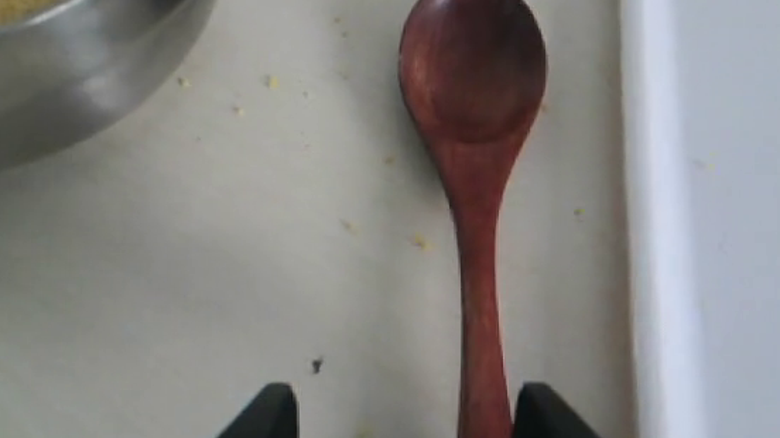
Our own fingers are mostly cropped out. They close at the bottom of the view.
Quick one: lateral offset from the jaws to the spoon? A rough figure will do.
Roughly 18 mm to the right for the spoon.
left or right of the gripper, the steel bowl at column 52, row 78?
Left, as far as I can tell.
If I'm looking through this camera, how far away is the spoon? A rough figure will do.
Approximately 190 mm.
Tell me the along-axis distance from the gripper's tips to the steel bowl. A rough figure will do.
About 30 mm along the axis.
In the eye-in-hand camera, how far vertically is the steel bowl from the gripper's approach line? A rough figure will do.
56 mm up in the wrist view.
